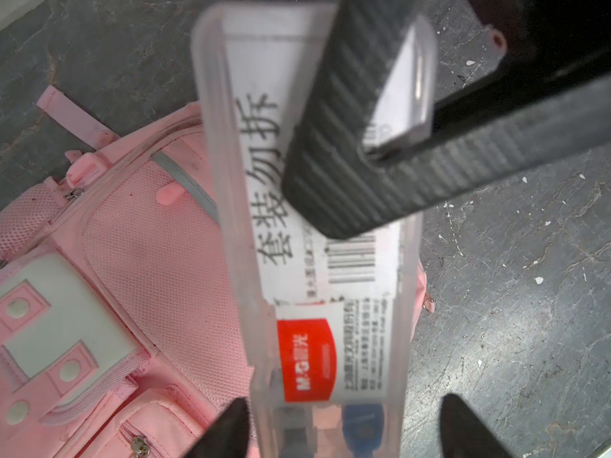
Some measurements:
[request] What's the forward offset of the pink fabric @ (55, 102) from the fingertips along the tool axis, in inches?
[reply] 11.7 in
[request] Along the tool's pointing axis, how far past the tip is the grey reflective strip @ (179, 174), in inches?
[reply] 6.7 in
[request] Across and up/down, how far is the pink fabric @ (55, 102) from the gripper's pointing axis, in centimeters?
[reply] 31.2 cm to the left, then 7.5 cm up
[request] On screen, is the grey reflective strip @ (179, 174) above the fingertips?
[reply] Yes
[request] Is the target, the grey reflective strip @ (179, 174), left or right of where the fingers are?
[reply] Left
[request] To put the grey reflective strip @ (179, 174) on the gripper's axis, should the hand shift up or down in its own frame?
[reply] Up
